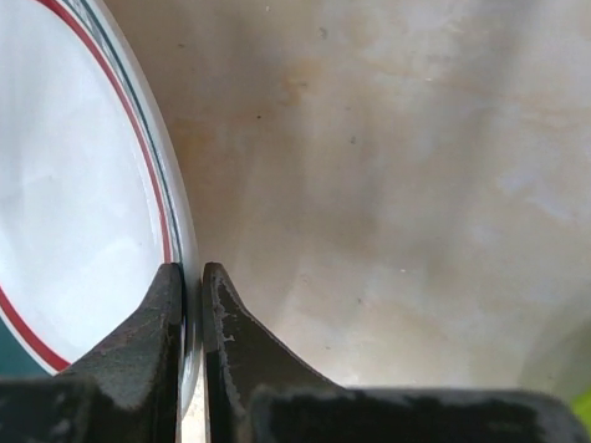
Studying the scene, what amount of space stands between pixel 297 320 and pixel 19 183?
122 mm

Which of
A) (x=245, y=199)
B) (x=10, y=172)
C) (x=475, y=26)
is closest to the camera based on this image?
(x=475, y=26)

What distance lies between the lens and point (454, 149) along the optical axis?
0.145 meters

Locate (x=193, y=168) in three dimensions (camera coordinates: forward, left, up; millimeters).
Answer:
(181, 35, 18)

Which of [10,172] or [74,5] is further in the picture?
[10,172]

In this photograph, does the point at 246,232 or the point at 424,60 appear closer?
the point at 424,60

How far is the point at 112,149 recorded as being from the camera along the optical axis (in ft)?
0.551

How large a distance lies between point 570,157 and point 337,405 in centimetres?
12.1

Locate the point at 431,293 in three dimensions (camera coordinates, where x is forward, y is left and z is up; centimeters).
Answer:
(16.1, -3.7, -2.0)

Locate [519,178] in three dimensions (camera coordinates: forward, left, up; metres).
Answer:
(0.142, -0.054, 0.011)

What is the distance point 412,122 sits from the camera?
0.147 meters

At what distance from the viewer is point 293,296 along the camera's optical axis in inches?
7.14

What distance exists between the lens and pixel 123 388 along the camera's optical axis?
0.222ft

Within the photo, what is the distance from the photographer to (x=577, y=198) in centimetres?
13.8

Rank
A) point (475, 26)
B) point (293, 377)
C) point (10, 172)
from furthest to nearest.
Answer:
1. point (10, 172)
2. point (475, 26)
3. point (293, 377)

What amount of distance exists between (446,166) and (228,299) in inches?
2.78

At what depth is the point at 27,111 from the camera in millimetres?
183

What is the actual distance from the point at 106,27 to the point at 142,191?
54 mm

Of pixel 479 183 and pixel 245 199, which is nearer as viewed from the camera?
pixel 479 183

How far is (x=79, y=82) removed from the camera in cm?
16.4

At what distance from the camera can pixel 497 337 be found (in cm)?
15.8

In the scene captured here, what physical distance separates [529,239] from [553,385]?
0.136 feet

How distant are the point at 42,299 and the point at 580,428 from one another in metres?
0.219
